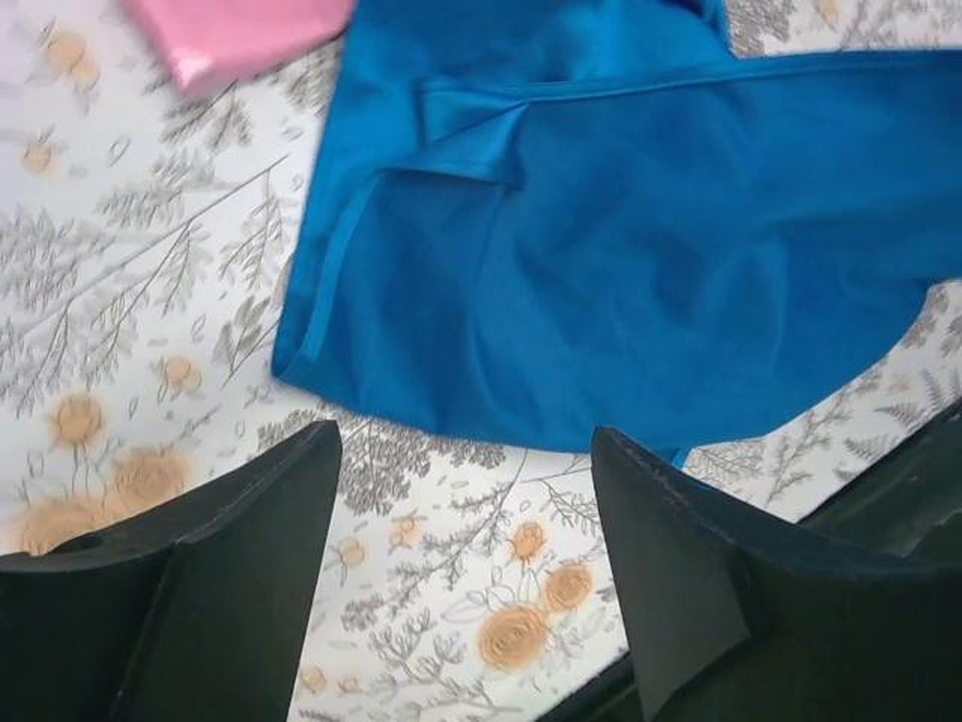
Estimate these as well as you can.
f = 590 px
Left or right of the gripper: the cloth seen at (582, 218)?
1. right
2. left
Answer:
1.
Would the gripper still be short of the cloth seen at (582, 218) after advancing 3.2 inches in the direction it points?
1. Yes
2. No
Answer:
1.
